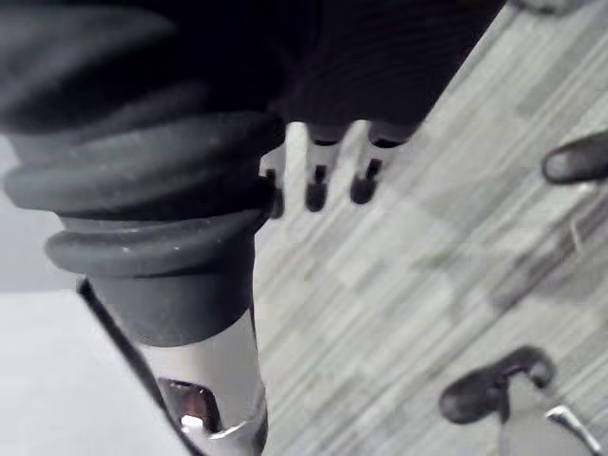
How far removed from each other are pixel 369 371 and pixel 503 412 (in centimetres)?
22.1

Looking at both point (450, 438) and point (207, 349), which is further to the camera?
point (450, 438)

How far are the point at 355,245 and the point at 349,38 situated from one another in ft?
1.76

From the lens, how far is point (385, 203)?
56.6 cm

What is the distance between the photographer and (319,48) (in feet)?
0.22

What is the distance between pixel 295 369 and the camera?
2.125 feet

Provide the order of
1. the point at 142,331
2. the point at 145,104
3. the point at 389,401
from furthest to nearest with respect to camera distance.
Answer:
the point at 389,401 > the point at 142,331 > the point at 145,104

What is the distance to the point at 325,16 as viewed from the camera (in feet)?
0.20

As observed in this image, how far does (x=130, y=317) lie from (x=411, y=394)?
0.61 meters

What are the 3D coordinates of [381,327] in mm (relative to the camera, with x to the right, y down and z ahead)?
(167, 173, 567)

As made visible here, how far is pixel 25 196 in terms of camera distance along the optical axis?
52 mm

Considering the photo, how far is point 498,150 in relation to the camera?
1.606ft

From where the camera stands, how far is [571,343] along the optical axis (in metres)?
0.44

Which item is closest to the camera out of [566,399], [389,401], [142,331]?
[142,331]

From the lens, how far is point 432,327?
52.8cm

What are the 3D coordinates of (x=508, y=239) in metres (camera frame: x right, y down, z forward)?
(0.355, 0.001, 0.483)

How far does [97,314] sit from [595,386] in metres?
1.10

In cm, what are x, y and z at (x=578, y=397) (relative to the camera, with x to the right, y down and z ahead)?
(43.4, 24.5, 43.5)

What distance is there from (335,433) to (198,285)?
2.241ft

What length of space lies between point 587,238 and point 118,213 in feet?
2.02

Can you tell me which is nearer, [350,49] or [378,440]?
[350,49]

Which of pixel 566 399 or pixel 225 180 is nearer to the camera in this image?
pixel 225 180

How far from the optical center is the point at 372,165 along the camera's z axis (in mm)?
161
